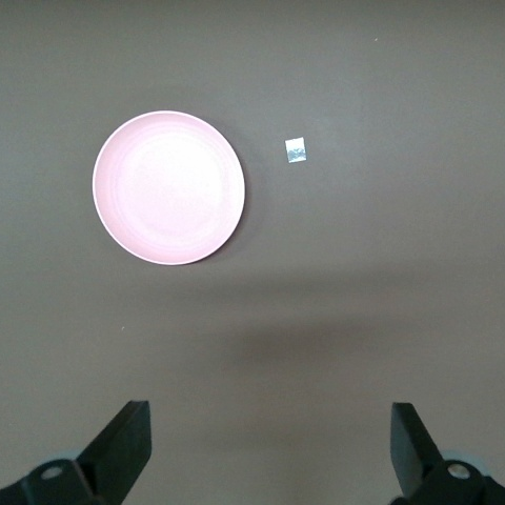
Find the pink plate seen at x=169, y=184 in the image. Is the small white tag seen at x=296, y=147 to the right or left of it?
Right
Robot gripper fingers open to 20 inches: is the pink plate seen at x=169, y=184 too wide to fit between them? (yes/no)
No
